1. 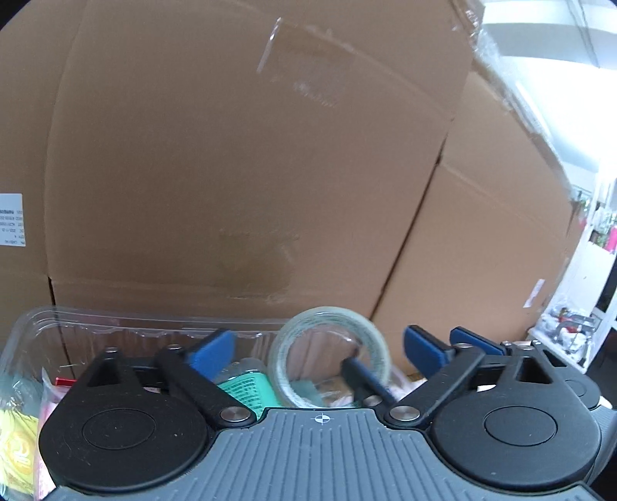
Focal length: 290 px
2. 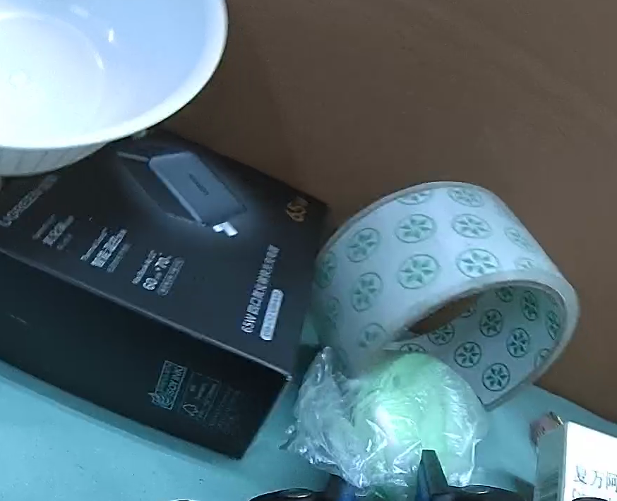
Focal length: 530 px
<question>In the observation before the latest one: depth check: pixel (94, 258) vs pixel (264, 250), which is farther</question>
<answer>Looking at pixel (94, 258) and pixel (264, 250), the one further back is pixel (264, 250).</answer>
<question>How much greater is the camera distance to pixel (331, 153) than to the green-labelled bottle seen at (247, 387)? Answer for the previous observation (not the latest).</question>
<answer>Measured from the camera, pixel (331, 153) sits behind the green-labelled bottle seen at (247, 387) by 3.5 cm.</answer>
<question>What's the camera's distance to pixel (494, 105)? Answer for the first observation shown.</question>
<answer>From where the picture was taken, pixel (494, 105) is about 27.2 cm away.</answer>
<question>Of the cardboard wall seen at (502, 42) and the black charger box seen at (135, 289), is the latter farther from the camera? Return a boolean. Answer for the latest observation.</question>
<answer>False</answer>
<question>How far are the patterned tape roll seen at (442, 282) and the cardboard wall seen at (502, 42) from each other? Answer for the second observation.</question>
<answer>The estimated distance from the cardboard wall seen at (502, 42) to the patterned tape roll seen at (442, 282) is 9.6 cm.</answer>
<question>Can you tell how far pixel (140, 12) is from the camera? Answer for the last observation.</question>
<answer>As far as I can tell, pixel (140, 12) is 16.6 cm from the camera.</answer>
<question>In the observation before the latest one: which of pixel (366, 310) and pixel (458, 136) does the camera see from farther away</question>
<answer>Between pixel (366, 310) and pixel (458, 136), the more distant from the lens is pixel (366, 310).</answer>
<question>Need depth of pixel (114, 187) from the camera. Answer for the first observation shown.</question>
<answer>Along the camera's viewing axis, pixel (114, 187) is 15.3 cm out.</answer>
